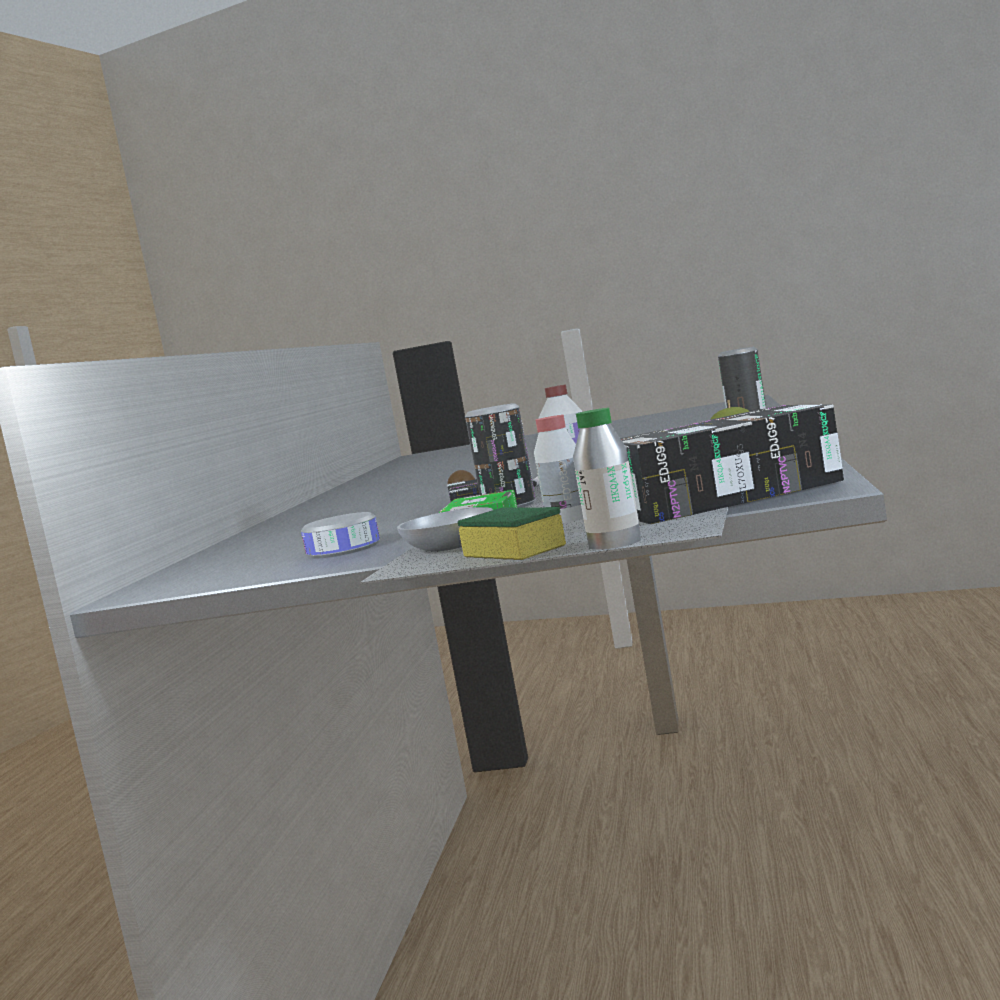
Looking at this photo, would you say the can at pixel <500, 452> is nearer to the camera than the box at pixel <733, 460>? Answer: no
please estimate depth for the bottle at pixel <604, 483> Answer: 95.5 cm
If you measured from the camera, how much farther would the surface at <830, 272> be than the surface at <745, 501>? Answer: 249.9 cm
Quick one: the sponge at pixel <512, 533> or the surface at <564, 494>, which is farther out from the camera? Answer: the surface at <564, 494>
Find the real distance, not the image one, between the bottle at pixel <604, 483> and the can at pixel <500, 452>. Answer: 35.8 cm
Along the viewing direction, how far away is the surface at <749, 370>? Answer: 146.9 cm
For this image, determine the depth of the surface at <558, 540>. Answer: 101.1 cm
